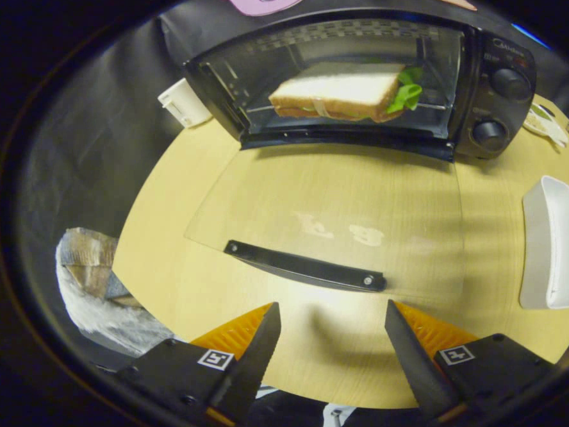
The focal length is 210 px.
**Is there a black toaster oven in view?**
Yes.

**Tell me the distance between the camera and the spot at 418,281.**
5 inches.

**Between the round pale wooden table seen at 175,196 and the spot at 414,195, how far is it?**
15 inches.

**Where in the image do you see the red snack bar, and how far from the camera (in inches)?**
Not found.

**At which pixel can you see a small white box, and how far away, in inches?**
184,102, 16 inches

